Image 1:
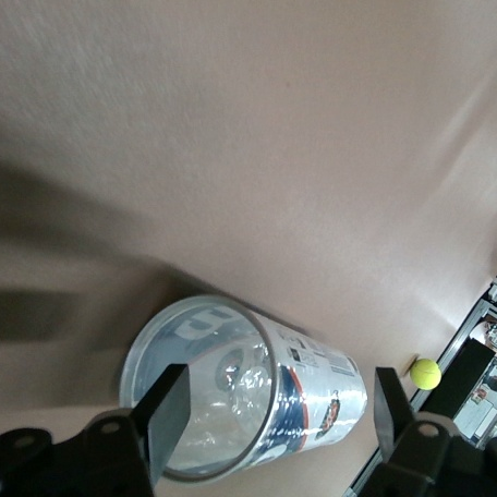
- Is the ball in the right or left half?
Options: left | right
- right
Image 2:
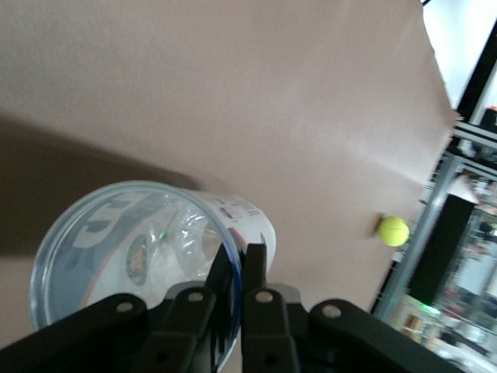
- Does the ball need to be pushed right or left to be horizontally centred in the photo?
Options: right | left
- left
